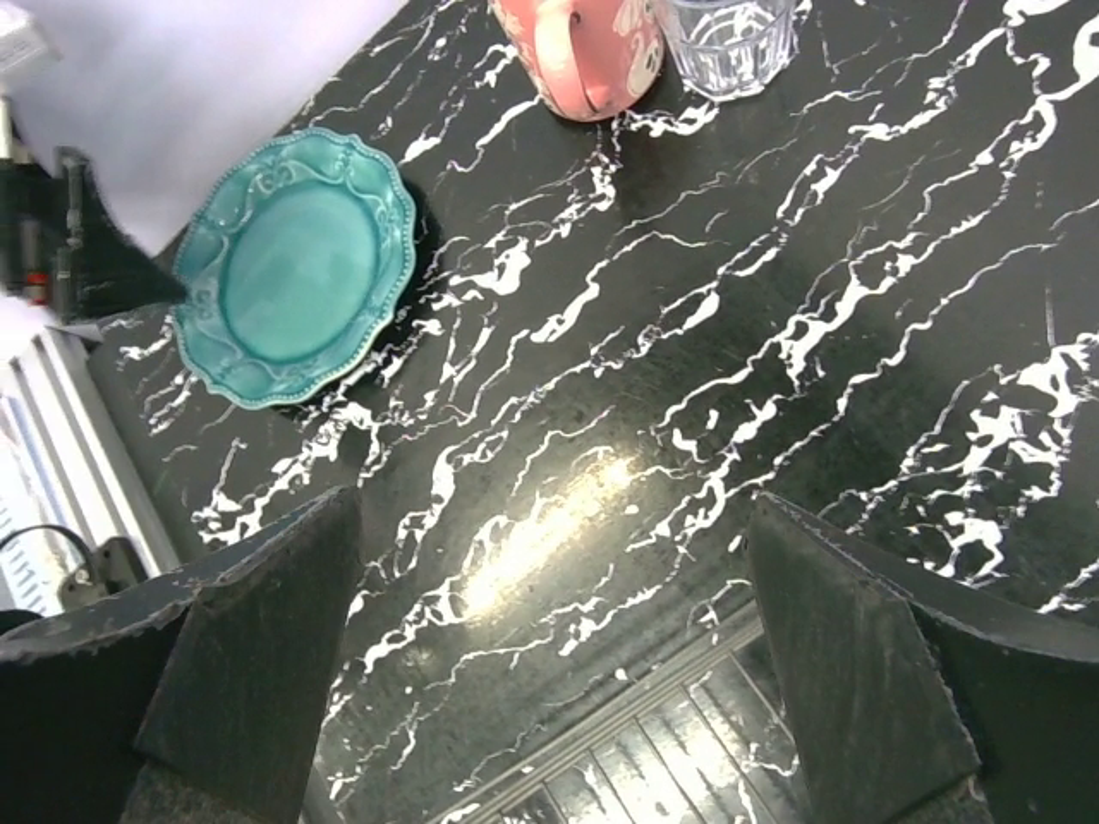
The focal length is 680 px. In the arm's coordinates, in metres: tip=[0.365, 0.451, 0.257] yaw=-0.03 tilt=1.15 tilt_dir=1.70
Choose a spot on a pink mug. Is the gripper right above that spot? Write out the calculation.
Pink mug: at (589, 52)
Spot straight below the gripper: (693, 557)
Offset right in the picture ~ -0.030 m
Offset up in the picture ~ 0.266 m
Picture right, in the arm's axes = (cos(yaw), sin(yaw)) = (cos(-0.03), sin(-0.03)) = (1.000, -0.030)
Picture up, in the arm's axes = (-sin(yaw), cos(yaw)) = (0.030, 1.000)
Move = offset right * picture right + offset up * picture up = -0.030 * (1.000, -0.030) + 0.266 * (0.030, 1.000) = (-0.022, 0.267) m
New position = tip + move = (0.365, 0.451) + (-0.022, 0.267) = (0.343, 0.718) m
Length of the move = sqrt((-0.022)**2 + 0.267**2) = 0.268 m
Lined up (within 0.02 m)? 0.268 >= 0.02, so no
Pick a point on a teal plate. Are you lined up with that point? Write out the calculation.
Teal plate: at (296, 258)
Spot straight below the gripper: (693, 557)
Offset right in the picture ~ -0.274 m
Offset up in the picture ~ 0.219 m
Picture right, in the arm's axes = (cos(yaw), sin(yaw)) = (cos(-0.03), sin(-0.03)) = (1.000, -0.030)
Picture up, in the arm's axes = (-sin(yaw), cos(yaw)) = (0.030, 1.000)
Move = offset right * picture right + offset up * picture up = -0.274 * (1.000, -0.030) + 0.219 * (0.030, 1.000) = (-0.267, 0.227) m
New position = tip + move = (0.365, 0.451) + (-0.267, 0.227) = (0.098, 0.678) m
Length of the move = sqrt((-0.267)**2 + 0.227**2) = 0.350 m
Lined up (within 0.02 m)? 0.350 >= 0.02, so no
